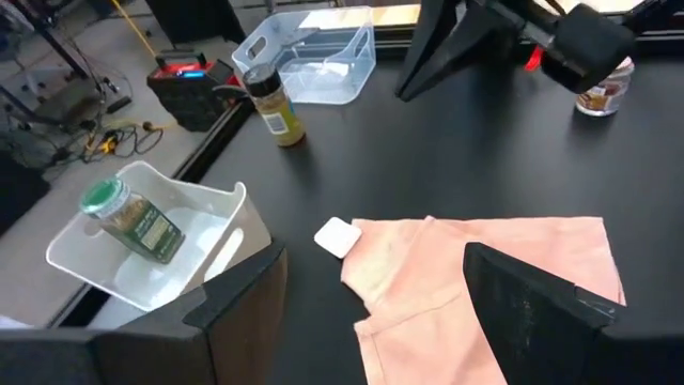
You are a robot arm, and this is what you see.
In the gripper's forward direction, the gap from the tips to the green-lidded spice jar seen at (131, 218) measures 8.9 in.
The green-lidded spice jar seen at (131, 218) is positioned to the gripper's left.
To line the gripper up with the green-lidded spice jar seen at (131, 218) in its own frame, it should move 9.0 in to the left and 3.4 in down.
